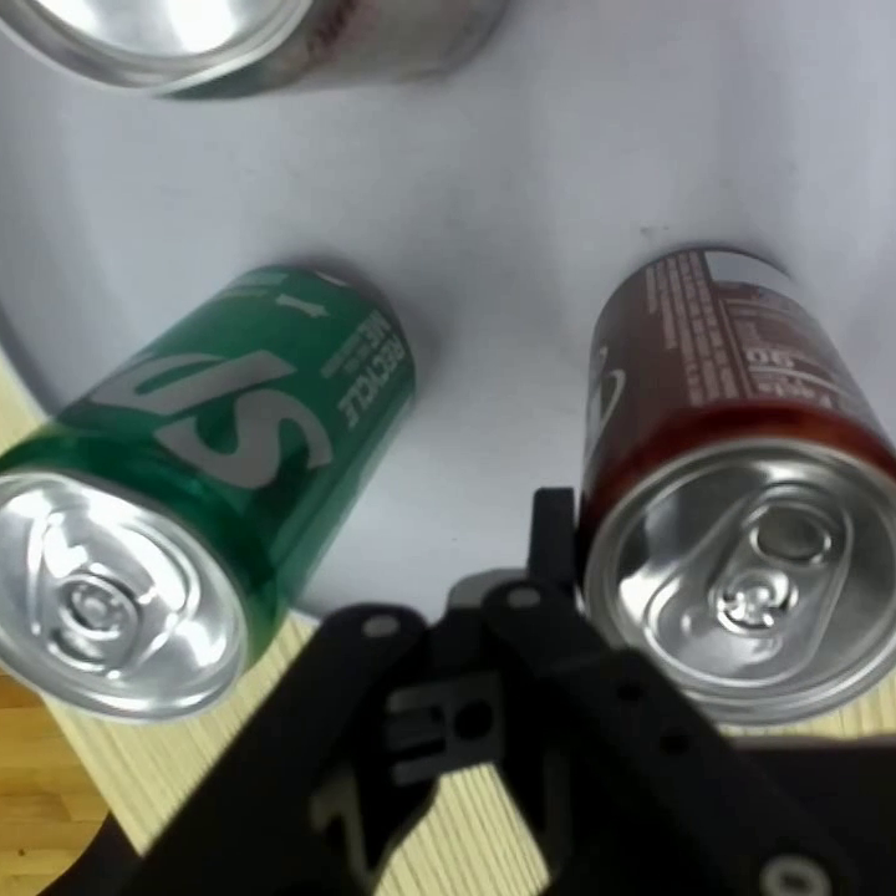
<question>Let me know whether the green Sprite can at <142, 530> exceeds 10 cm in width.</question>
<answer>No</answer>
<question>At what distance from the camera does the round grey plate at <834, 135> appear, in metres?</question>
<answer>0.206 m</answer>
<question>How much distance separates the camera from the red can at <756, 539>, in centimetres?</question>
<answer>14.1 cm</answer>
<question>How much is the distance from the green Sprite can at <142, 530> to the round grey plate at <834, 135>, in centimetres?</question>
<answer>16.4 cm</answer>
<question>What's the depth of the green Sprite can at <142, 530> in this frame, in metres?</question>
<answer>0.146 m</answer>
